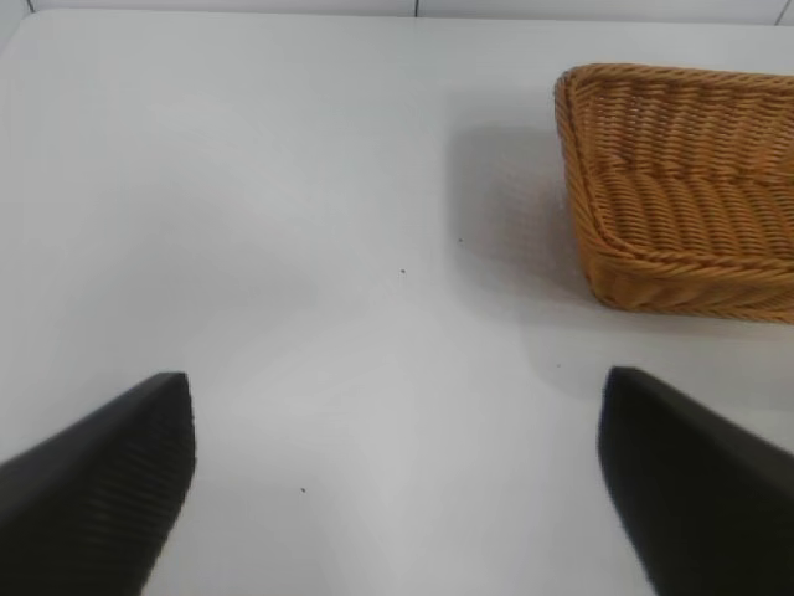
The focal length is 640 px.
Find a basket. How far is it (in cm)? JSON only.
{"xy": [645, 266], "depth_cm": 36.6}
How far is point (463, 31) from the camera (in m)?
0.65
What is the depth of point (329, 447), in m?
0.38
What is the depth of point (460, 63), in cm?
61.4
